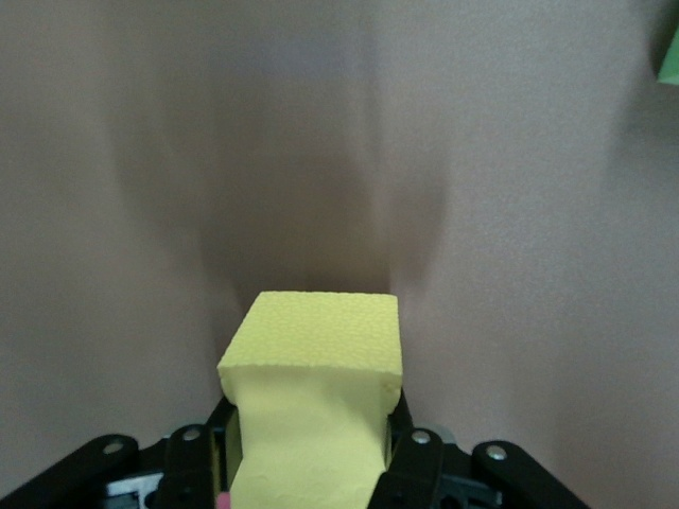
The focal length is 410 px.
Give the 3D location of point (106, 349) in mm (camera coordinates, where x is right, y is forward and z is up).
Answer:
(-129, 223, -49)

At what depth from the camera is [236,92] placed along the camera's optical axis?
0.170 meters

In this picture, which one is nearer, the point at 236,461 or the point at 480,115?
the point at 236,461

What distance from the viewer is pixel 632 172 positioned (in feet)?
0.511

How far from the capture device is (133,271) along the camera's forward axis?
205 millimetres

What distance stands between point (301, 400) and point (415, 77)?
4.92 inches

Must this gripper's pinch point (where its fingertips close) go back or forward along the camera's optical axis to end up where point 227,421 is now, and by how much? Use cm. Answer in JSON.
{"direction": "back", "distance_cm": 3.7}

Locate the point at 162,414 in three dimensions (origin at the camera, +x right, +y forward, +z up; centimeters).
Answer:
(-10.2, 23.1, -8.8)

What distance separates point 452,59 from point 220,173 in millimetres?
106

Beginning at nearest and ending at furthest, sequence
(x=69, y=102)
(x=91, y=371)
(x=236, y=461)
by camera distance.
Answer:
(x=236, y=461)
(x=69, y=102)
(x=91, y=371)

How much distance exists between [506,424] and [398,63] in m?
0.171

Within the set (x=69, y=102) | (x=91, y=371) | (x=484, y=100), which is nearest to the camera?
(x=484, y=100)

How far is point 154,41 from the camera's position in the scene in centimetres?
16.9

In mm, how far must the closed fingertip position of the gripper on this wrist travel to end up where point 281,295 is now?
50

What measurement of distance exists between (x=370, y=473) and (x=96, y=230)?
0.169 meters

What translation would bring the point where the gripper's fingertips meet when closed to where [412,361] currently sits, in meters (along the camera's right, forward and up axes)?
(0.043, 0.031, 0.014)

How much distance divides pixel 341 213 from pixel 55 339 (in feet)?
0.585

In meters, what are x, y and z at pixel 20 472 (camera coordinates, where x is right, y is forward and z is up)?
(-0.209, 0.265, -0.138)

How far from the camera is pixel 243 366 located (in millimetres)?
127

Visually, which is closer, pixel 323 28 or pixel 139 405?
pixel 323 28

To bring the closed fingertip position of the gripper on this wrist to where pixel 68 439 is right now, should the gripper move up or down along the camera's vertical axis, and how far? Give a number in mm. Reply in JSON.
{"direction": "down", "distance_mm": 48}

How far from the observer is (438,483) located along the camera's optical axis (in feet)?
0.326

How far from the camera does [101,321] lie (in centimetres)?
21.8

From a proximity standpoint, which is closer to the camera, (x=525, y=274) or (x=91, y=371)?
(x=525, y=274)

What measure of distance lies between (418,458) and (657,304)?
13.2 centimetres

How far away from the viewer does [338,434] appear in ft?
0.442

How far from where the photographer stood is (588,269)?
0.556 feet
